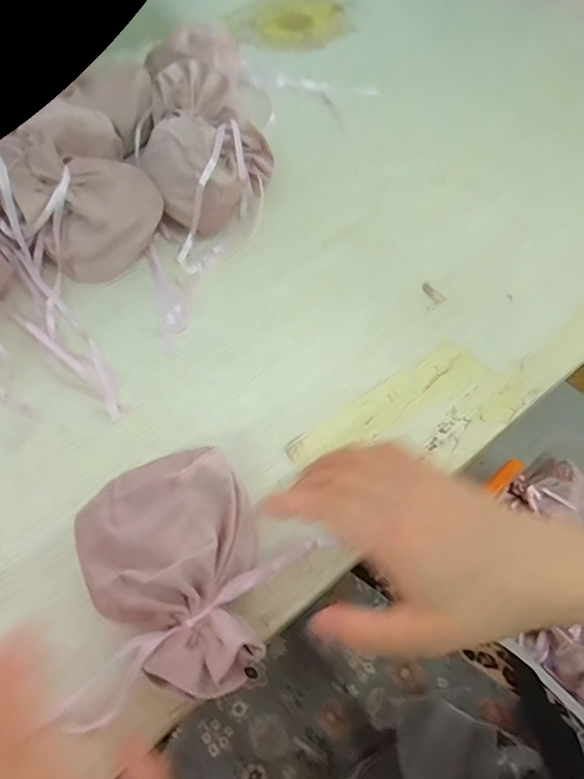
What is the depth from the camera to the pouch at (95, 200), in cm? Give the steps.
Edge pixels: (16, 203), (163, 204)
Actual size across the line of sight ≈ 12.8 cm
Apparent size = √((163 − 16)² + (204 − 203)²) = 147 px
Focal length ≈ 520 px
Distance from the camera = focal length × actual size ÷ apparent size = 520 × 12.8 ÷ 147 = 45.3 cm
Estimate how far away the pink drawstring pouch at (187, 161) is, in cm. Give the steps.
Edge pixels: (163, 213), (255, 126)
Actual size across the line of sight ≈ 12.2 cm
Apparent size = √((255 − 163)² + (213 − 126)²) = 127 px
Distance from the camera = focal length × actual size ÷ apparent size = 520 × 12.2 ÷ 127 = 50.0 cm
